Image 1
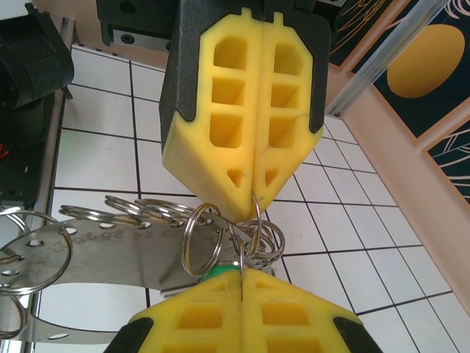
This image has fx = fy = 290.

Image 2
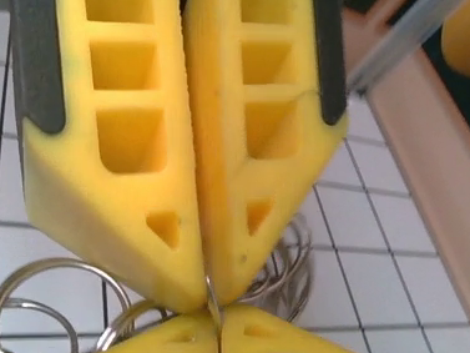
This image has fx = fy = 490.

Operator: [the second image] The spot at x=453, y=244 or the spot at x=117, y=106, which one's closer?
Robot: The spot at x=117, y=106.
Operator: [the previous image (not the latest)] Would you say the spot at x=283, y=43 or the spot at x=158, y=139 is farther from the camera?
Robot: The spot at x=158, y=139.
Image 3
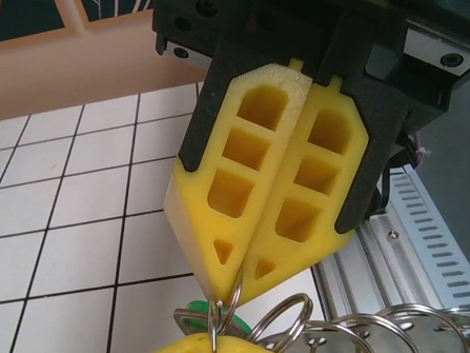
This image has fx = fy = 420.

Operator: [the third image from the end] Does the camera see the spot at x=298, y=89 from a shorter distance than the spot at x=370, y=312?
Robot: Yes.
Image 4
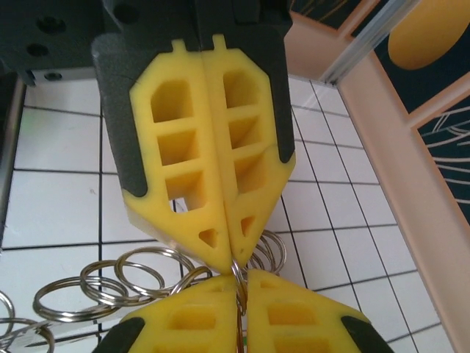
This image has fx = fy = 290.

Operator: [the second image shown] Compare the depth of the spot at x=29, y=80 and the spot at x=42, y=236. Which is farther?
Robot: The spot at x=42, y=236.
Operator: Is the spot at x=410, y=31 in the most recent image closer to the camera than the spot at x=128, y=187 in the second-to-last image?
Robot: No.
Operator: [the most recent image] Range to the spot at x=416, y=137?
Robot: 65.5 cm.
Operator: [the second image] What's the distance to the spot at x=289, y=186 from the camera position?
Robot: 8.4 cm.
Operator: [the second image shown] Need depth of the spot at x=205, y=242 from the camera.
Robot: 8.5 cm.
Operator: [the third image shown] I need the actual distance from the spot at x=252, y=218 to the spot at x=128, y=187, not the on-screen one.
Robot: 45.0 cm.
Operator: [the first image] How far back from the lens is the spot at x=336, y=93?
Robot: 86.9 cm.
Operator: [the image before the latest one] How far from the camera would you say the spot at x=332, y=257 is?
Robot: 41.5 cm.
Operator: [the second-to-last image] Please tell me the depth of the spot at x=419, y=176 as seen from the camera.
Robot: 48.0 cm.
